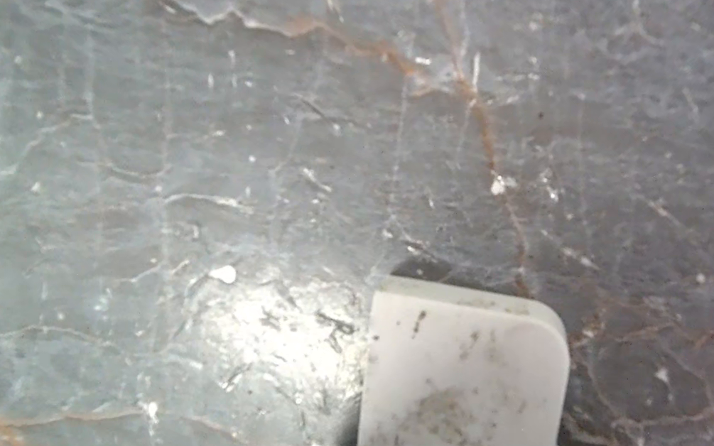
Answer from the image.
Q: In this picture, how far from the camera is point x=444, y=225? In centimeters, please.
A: 9.0 cm
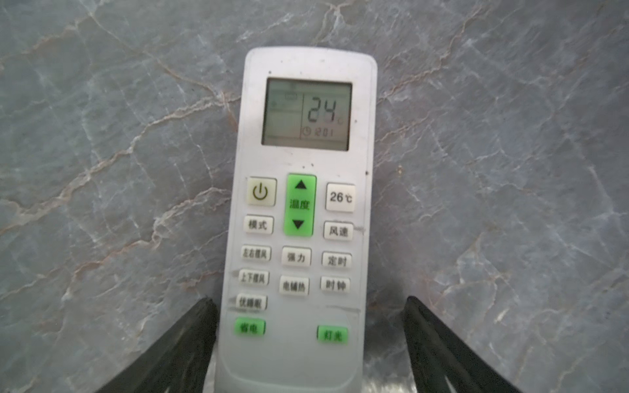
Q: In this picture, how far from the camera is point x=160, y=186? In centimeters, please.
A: 10.5 cm
